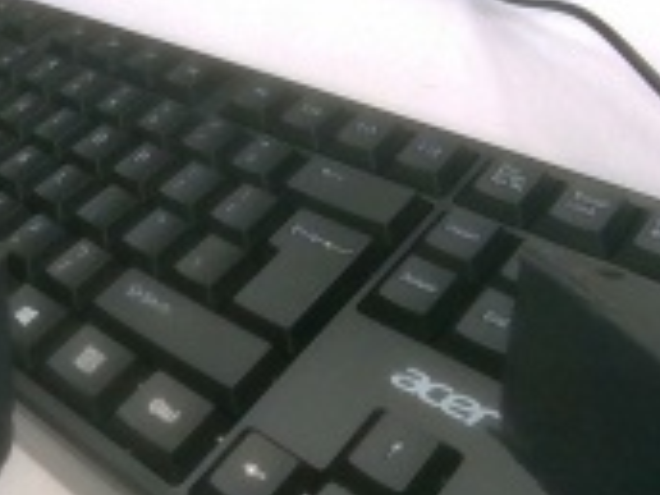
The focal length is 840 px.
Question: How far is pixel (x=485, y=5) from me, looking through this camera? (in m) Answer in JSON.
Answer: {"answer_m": 0.318}

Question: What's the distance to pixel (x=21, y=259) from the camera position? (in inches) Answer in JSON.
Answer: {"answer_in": 8.2}

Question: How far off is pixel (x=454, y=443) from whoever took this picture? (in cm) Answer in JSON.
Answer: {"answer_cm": 16.6}

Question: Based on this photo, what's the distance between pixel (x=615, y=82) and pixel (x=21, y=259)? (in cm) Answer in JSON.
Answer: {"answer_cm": 18.7}

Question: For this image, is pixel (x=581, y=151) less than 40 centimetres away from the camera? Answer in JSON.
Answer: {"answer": true}

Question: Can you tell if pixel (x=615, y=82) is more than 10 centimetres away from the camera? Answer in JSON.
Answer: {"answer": true}

